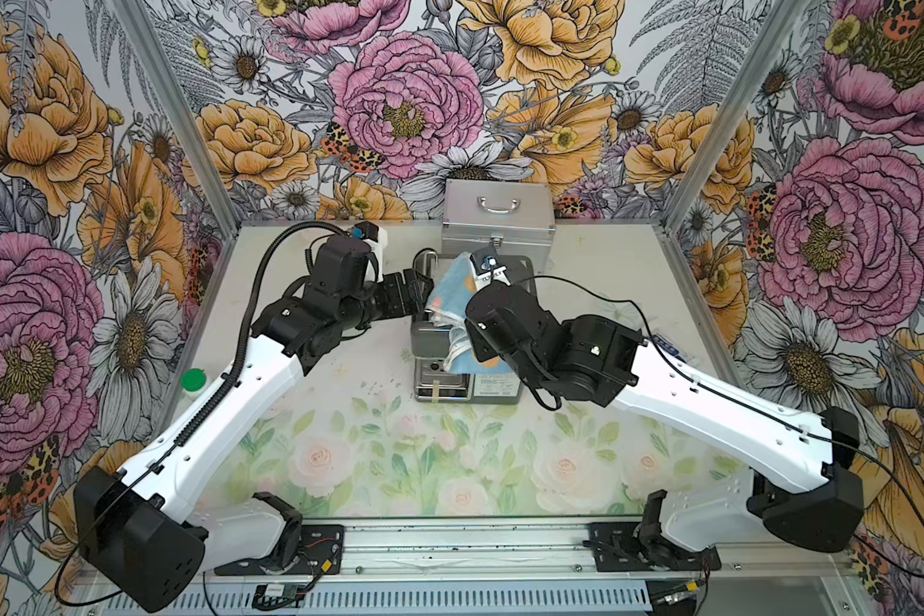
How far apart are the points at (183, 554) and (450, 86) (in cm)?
89.3
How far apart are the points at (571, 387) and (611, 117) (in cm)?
77.9
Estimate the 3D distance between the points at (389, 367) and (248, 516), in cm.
41.7
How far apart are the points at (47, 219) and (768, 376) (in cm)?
129.4
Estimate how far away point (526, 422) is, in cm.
90.0
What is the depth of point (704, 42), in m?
0.92
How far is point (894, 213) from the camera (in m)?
0.67
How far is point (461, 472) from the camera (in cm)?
83.8
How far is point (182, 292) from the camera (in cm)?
104.8
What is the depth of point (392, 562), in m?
0.75
